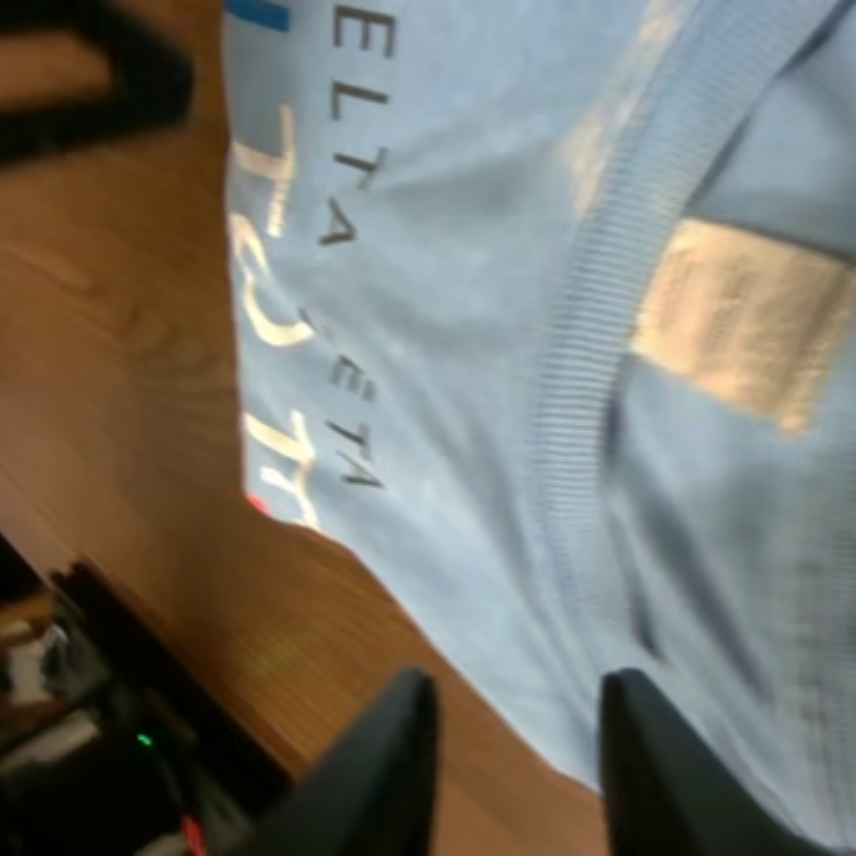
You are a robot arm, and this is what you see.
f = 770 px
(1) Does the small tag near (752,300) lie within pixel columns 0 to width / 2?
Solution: No
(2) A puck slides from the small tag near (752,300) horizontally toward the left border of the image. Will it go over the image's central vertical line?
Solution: Yes
